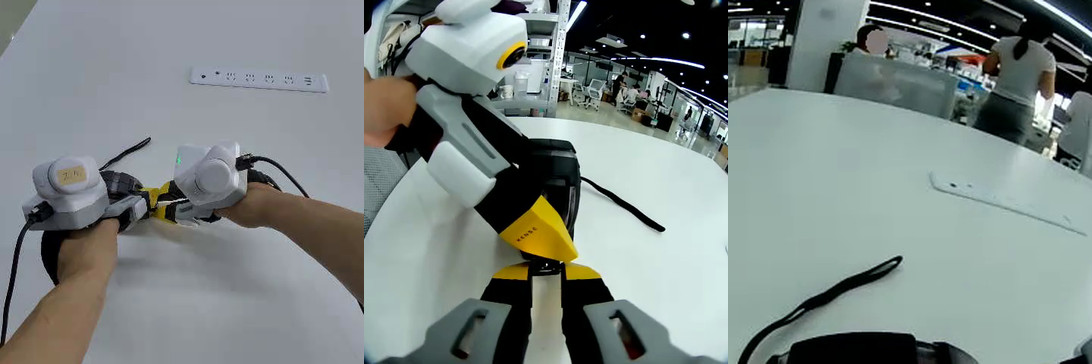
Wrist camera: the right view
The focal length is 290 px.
Q: Please give distance of the surface at (953, 303) from the surface at (949, 299). (in millimetres)
A: 5 millimeters
Q: Estimate, in the real 3D scene, the distance from the surface at (745, 138) to the surface at (1029, 166).
a. 954 millimeters
b. 640 millimeters
A: b
Q: What depth would a depth sensor at the camera report for the surface at (888, 116)?
a. 3242 millimeters
b. 733 millimeters
c. 1541 millimeters
A: b
